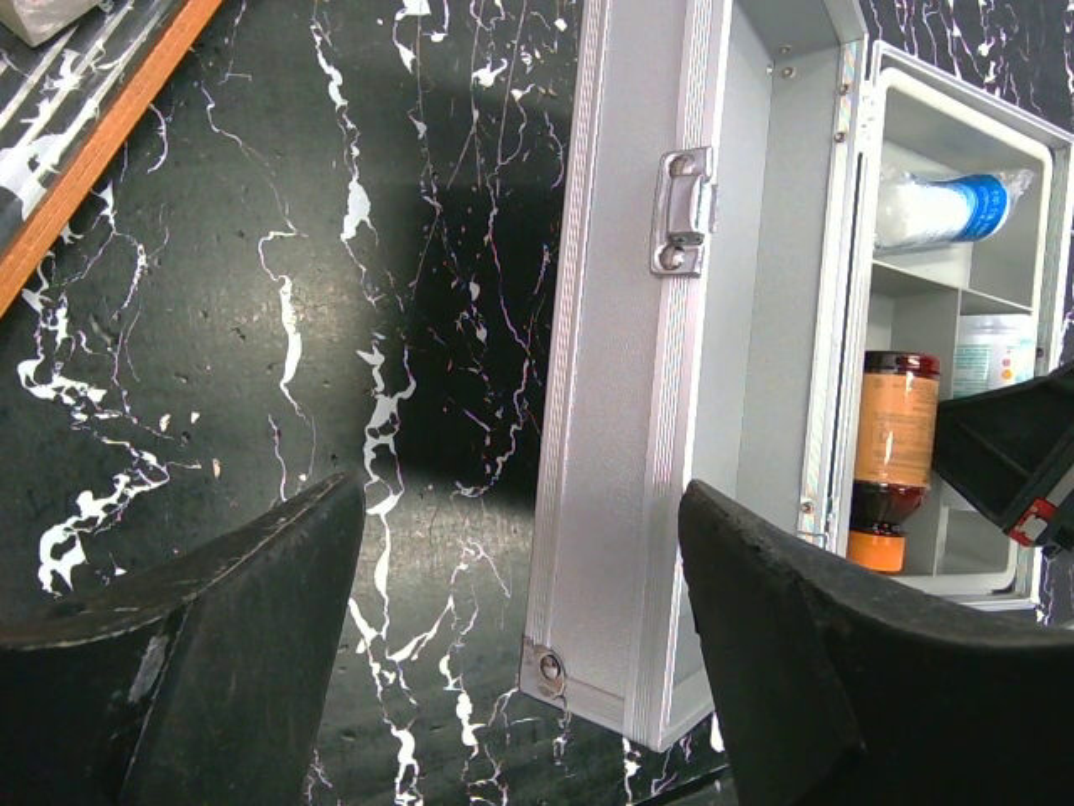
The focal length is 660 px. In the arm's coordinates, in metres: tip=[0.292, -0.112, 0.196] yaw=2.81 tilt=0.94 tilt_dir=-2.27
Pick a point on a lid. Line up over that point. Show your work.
Lid: at (878, 553)
Going straight down, the gripper lands at: (358, 442)
Error right in the picture ≈ 0.207 m
Error up in the picture ≈ -0.049 m
Picture right, in the arm's axes = (cos(yaw), sin(yaw)) = (cos(2.81), sin(2.81)) = (-0.946, 0.326)
Picture up, in the arm's axes = (-sin(yaw), cos(yaw)) = (-0.326, -0.946)
Move = error right × picture right + error up × picture up = 0.207 × (-0.946, 0.326) + (-0.049) × (-0.326, -0.946) = (-0.180, 0.114) m
Target = tip + move = (0.292, -0.112) + (-0.180, 0.114) = (0.112, 0.002) m
Distance to move = √((-0.180)² + 0.114²) = 0.213 m
Lined up already (within 0.02 m)? 0.213 ≥ 0.02, so no
